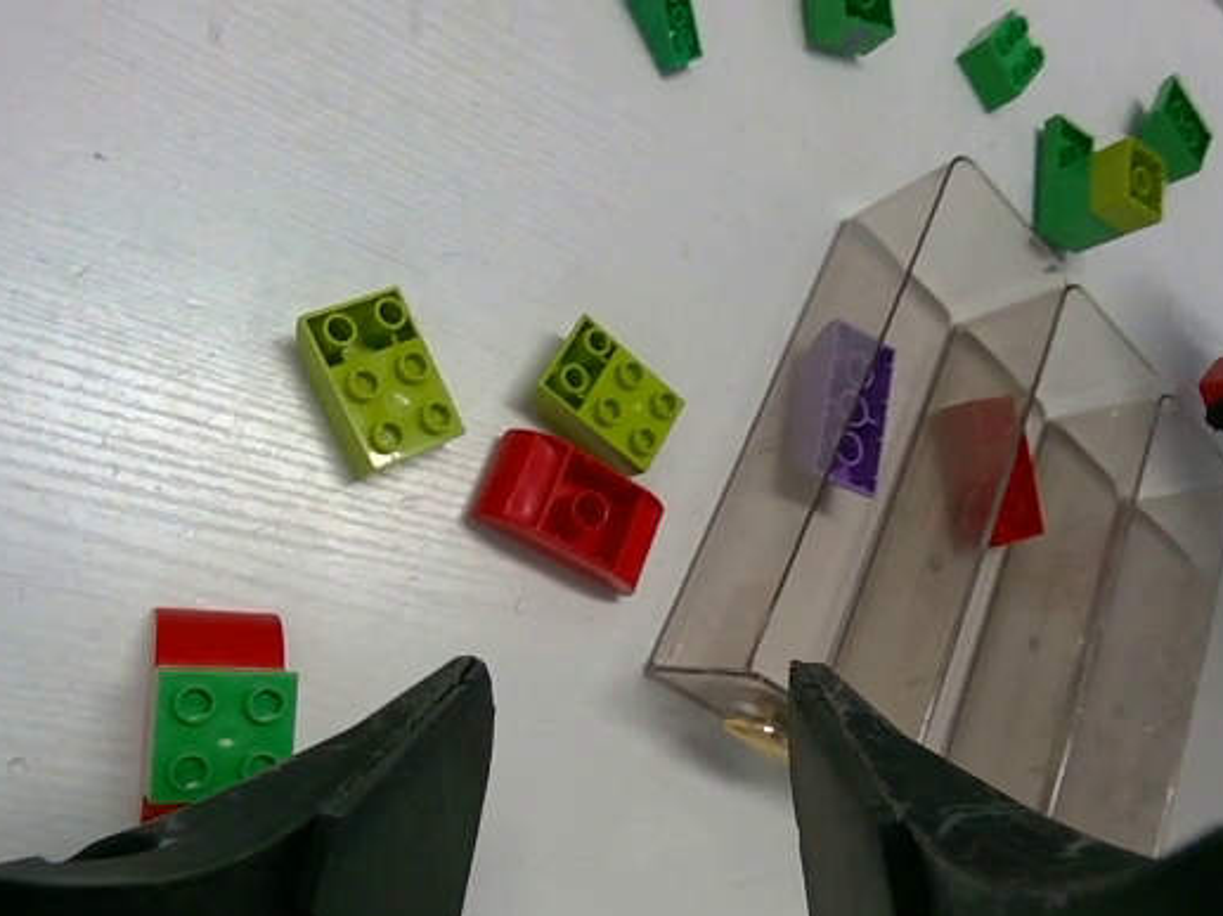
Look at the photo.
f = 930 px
Left/right direction to push the small dark green lego seen at (223, 723) to the purple lego seen at (838, 420): right.
The horizontal direction the green brick seen at (370, 365) must move in the image to reach the purple lego seen at (838, 420) is right.
In this shot, the vertical image direction of the purple lego seen at (838, 420) with respect to the small dark green lego seen at (223, 723) is up.
the depth move for the purple lego seen at (838, 420) to reach the small dark green lego seen at (223, 723), relative to the camera, is closer
Vertical direction in the photo, the green brick seen at (370, 365) to the small dark green lego seen at (223, 723): down.
